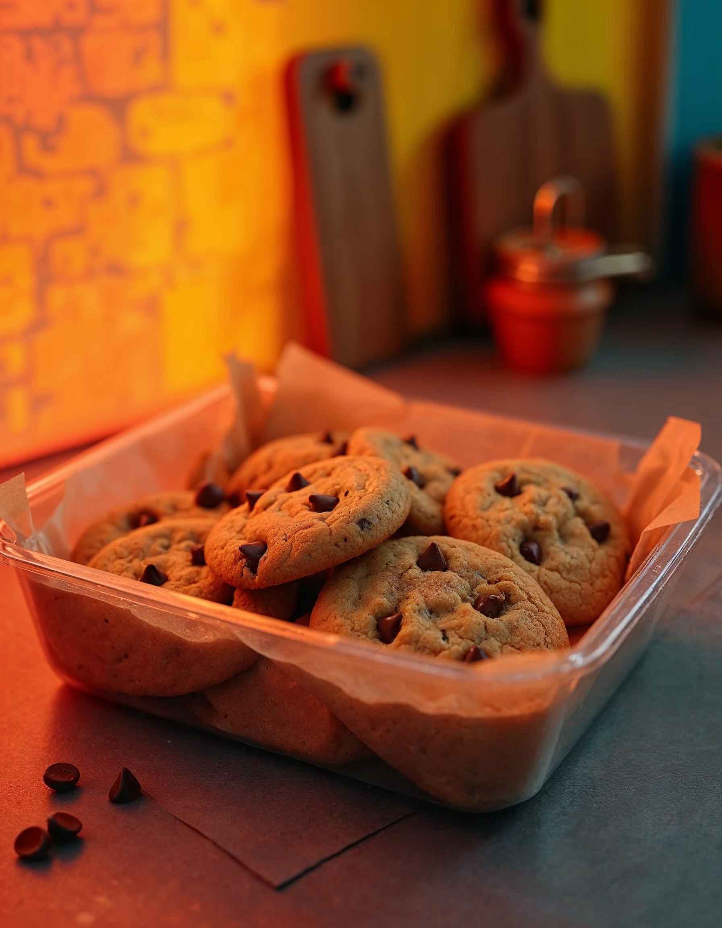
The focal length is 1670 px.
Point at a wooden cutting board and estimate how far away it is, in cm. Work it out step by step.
Location: (344, 206)
Edges: (330, 50), (358, 365)
Span in pixels = √((358 − 330)² + (365 − 50)²) = 316 px
Physical span ≈ 14.9 cm
Distance = focal length × physical span / span in pixels = 1670 × 14.9 / 316 = 78.7 cm
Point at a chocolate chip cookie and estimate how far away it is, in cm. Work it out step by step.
Location: (439, 602)
Edges: (322, 589), (560, 617)
Span in pixels = √((560 − 322)² + (617 − 589)²) = 240 px
Physical span ≈ 7.6 cm
Distance = focal length × physical span / span in pixels = 1670 × 7.6 / 240 = 52.9 cm
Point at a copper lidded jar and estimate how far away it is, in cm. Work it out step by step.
Location: (555, 284)
Edges: (533, 371), (579, 184)
Span in pixels = √((579 − 533)² + (371 − 184)²) = 193 px
Physical span ≈ 9.3 cm
Distance = focal length × physical span / span in pixels = 1670 × 9.3 / 193 = 80.5 cm
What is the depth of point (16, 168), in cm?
68.0
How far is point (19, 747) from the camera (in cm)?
55.4
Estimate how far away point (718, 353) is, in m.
0.837
